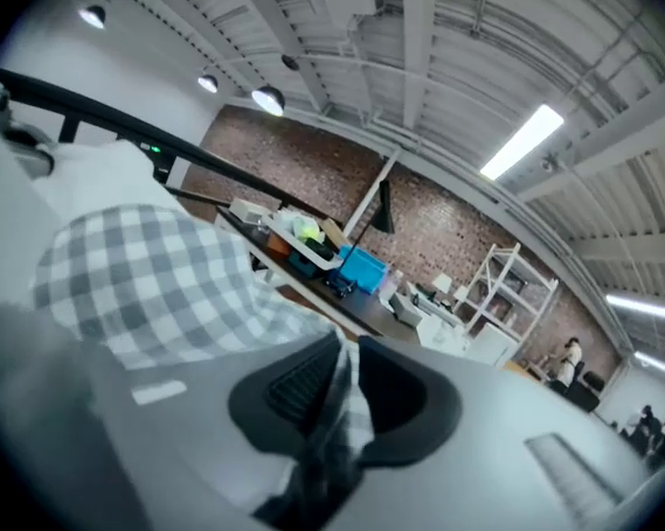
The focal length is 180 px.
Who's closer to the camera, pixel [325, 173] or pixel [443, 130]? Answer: pixel [443, 130]
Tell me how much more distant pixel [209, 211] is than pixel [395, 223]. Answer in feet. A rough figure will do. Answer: 5 ft
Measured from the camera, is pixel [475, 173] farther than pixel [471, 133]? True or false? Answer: true
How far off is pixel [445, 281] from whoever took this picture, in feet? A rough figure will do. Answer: 6 ft
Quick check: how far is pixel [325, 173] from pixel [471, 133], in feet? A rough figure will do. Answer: 8 ft
